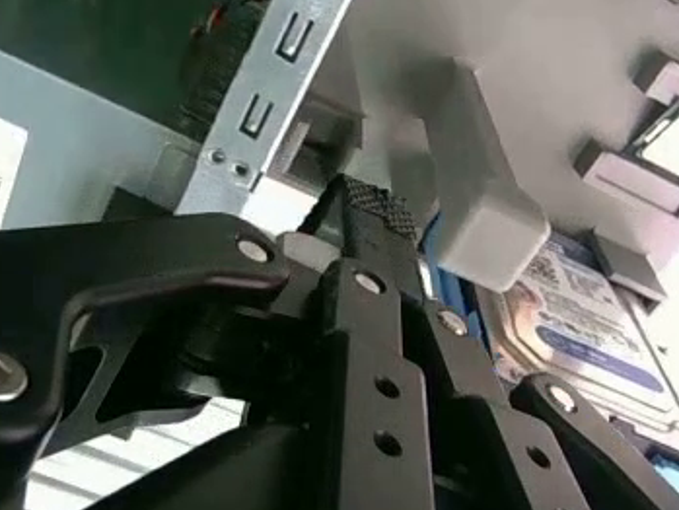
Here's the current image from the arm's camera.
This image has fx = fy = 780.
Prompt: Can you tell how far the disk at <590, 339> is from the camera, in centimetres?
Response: Looks like 30.6 cm.

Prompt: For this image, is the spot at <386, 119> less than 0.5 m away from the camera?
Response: yes

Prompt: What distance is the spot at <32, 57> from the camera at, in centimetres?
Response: It's 20.1 cm away.

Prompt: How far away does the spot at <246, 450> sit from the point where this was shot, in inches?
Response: Its depth is about 3.3 in.

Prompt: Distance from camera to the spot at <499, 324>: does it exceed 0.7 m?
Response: no

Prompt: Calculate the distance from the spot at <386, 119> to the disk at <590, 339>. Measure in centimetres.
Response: 13.8 cm or so.

